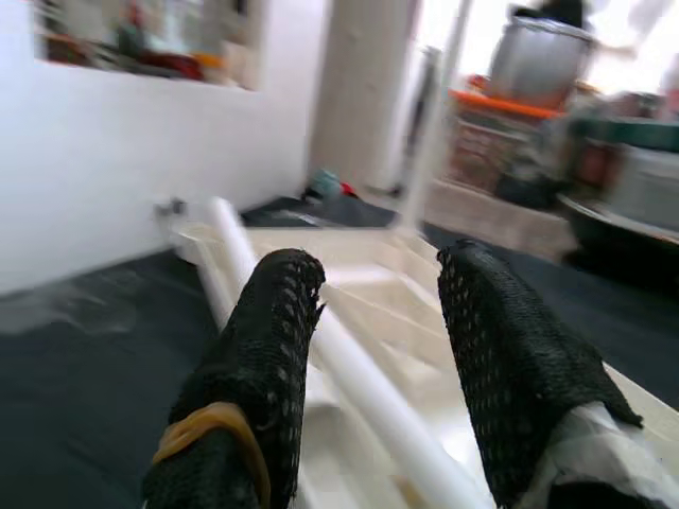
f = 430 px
What's the camera depth reading for the spot at (539, 332)? Approximately 6.4 centimeters
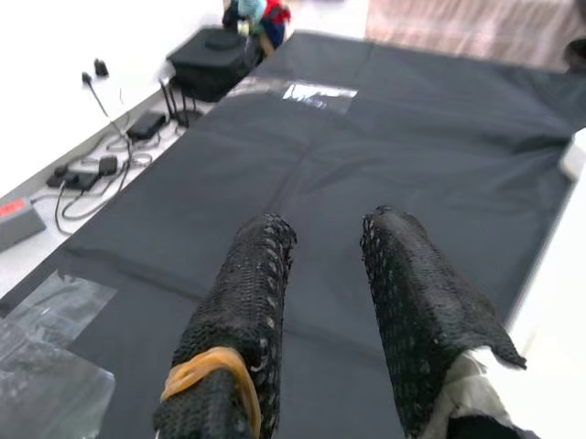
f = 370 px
What's the camera depth reading for the spot at (382, 161)? Approximately 36.0 centimeters
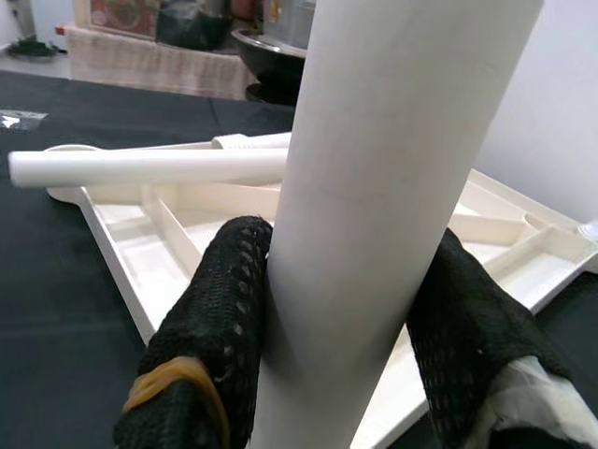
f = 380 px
What's the camera depth reading for the spot at (285, 430)? Approximately 8.8 centimeters
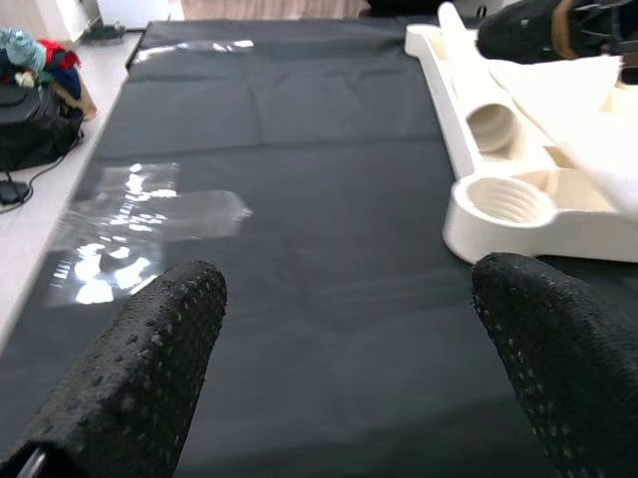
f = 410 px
What's the camera depth reading for the spot at (215, 253)? Approximately 24.4 centimeters
